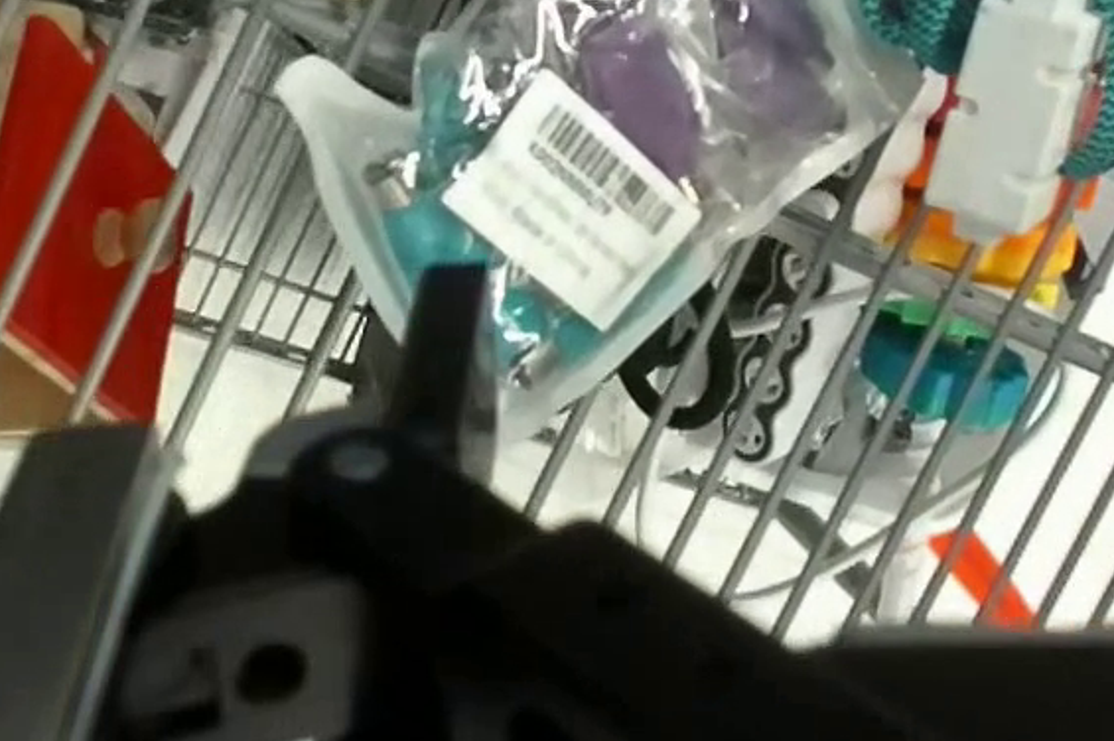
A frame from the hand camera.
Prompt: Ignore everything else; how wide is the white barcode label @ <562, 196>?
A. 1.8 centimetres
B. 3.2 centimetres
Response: B. 3.2 centimetres

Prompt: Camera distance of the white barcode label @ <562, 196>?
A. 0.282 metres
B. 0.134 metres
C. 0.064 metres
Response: A. 0.282 metres

